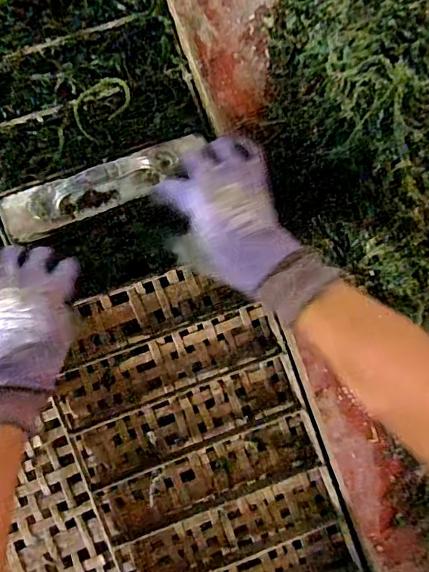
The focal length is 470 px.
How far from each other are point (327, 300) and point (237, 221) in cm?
9.2

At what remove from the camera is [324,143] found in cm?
44.8

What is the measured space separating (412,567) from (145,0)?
619mm

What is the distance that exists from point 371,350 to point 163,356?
0.210m

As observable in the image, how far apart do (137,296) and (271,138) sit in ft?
0.651

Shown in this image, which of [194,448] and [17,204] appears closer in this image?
[17,204]

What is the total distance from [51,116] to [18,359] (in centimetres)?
23.4

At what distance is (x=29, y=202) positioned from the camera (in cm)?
42.6

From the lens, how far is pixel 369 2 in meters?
0.454

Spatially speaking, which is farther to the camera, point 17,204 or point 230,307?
point 230,307

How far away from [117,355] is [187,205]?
0.176m

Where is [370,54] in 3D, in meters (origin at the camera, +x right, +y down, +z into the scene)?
(0.127, -0.193, 0.434)

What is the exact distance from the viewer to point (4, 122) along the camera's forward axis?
43.1 centimetres

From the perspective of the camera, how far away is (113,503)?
457 millimetres

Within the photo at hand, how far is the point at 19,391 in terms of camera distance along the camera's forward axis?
35.3 cm

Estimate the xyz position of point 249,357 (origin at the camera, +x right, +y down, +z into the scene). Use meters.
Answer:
(0.033, 0.077, 0.496)

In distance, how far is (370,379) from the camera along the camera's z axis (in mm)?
349

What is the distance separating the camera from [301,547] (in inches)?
19.66

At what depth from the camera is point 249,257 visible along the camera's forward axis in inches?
14.98

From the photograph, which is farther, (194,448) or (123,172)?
(194,448)

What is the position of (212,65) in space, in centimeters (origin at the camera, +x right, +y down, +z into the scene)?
(-0.6, -20.9, 47.1)
